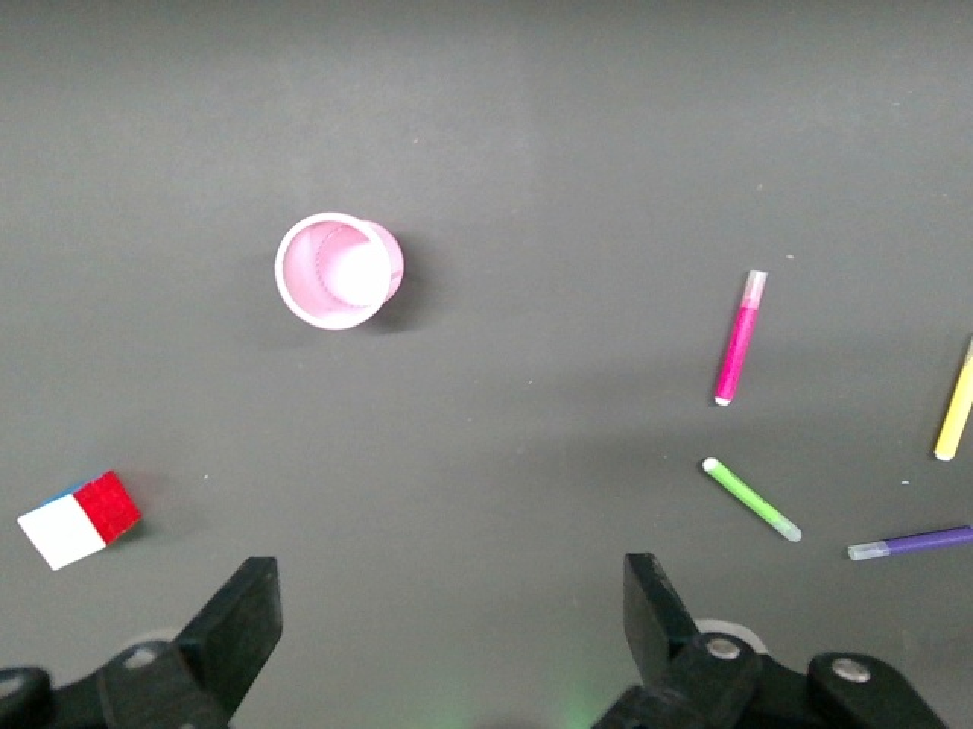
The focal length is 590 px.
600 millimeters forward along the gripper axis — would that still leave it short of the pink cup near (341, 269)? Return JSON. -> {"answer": false}
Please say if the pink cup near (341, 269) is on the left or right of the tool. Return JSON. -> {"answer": "left"}
